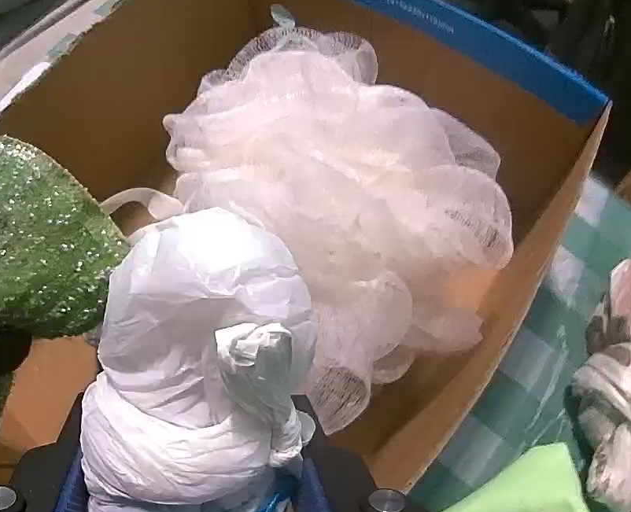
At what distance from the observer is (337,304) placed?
0.155 metres

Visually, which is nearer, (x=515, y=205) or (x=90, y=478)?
(x=90, y=478)

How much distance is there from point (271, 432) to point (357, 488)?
19 millimetres

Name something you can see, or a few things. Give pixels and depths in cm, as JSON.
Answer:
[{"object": "cardboard box", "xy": [486, 39], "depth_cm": 20.4}, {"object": "loofah", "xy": [337, 173], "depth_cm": 15.6}]

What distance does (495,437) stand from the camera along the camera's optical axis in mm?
233

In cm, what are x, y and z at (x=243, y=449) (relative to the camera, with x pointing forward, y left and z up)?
(7.5, 1.1, -3.2)

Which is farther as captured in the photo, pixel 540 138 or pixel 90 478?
pixel 540 138

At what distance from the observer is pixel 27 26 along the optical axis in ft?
2.327

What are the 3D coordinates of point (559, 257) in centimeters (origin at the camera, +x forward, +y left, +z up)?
(27.1, -15.1, 0.2)

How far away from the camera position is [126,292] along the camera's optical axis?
0.074 meters

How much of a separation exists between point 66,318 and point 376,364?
0.109 metres

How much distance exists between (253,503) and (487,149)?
0.161m

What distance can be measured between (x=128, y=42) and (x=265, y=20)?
0.328ft

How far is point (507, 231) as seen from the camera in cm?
17.4

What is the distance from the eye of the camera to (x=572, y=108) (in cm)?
19.5

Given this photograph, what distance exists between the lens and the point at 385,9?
0.226 m

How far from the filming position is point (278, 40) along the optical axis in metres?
0.184

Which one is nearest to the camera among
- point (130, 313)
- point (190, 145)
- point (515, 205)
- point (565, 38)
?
point (130, 313)
